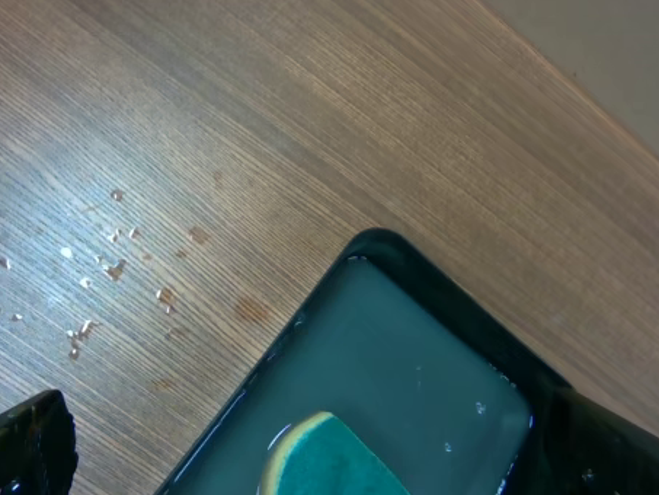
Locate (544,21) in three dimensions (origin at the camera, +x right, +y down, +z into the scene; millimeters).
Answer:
(200, -210, 445)

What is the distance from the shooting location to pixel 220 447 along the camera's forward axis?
0.257 m

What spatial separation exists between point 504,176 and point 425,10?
0.523 feet

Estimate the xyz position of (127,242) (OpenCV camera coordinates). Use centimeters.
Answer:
(-12.0, -0.3, 27.4)

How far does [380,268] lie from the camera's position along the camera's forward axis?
0.315 m

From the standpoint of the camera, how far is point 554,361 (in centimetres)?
34.8

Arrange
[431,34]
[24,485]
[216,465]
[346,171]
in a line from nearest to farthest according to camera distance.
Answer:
[24,485] < [216,465] < [346,171] < [431,34]

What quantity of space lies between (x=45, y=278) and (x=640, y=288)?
17.17 inches

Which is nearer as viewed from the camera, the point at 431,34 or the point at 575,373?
the point at 575,373

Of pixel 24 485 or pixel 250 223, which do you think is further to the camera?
pixel 250 223

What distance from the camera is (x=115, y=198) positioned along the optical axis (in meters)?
0.279

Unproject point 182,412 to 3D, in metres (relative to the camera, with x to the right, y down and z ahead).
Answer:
(-0.082, 0.092, 0.258)

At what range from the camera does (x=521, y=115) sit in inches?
16.05

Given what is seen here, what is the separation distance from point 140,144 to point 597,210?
14.29 inches

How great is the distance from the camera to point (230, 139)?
315 mm

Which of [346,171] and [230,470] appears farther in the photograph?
[346,171]

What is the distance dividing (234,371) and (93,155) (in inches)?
6.19

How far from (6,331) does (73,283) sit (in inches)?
1.60

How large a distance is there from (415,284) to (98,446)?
0.208 meters

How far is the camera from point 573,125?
1.389ft

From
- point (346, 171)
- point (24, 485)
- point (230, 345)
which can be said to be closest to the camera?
point (24, 485)

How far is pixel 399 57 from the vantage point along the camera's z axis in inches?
15.11

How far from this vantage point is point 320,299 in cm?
30.0
